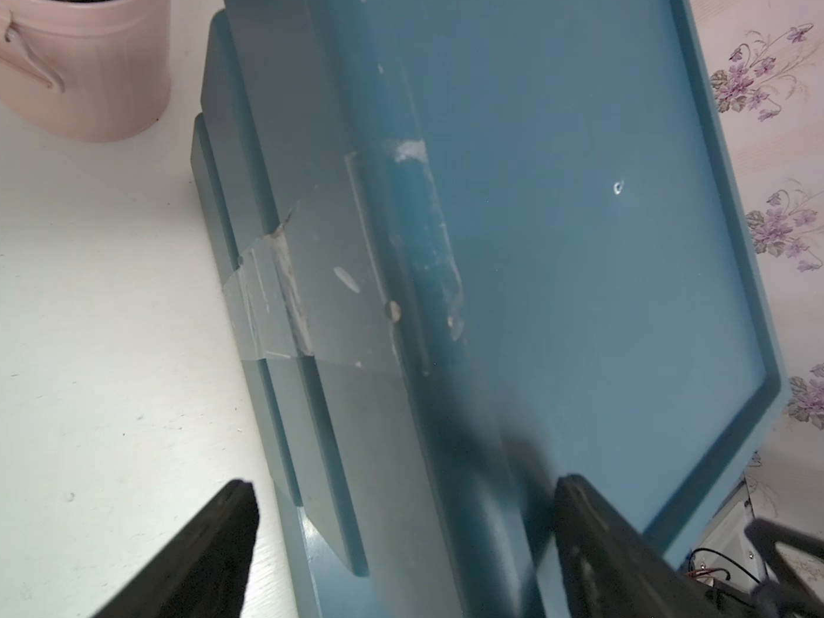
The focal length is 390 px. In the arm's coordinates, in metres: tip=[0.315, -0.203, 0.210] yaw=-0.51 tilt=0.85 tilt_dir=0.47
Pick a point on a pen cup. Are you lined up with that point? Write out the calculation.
Pen cup: pixel (71, 61)
Spot straight below the gripper: (407, 495)
Gap right in the image ≈ -0.099 m
Gap up in the image ≈ 0.152 m
Image right, in the arm's axes = (cos(yaw), sin(yaw)) = (cos(-0.51), sin(-0.51)) = (0.873, -0.488)
Image up, in the arm's axes = (-sin(yaw), cos(yaw)) = (0.488, 0.873)
Move = gap right · image right + gap up · image up = -0.099 · (0.873, -0.488) + 0.152 · (0.488, 0.873) = (-0.012, 0.181) m
New position = tip + move = (0.315, -0.203) + (-0.012, 0.181) = (0.303, -0.022) m
Length of the move = √((-0.012)² + 0.181²) = 0.181 m
Lined up (within 0.02 m)? 0.181 ≥ 0.02, so no
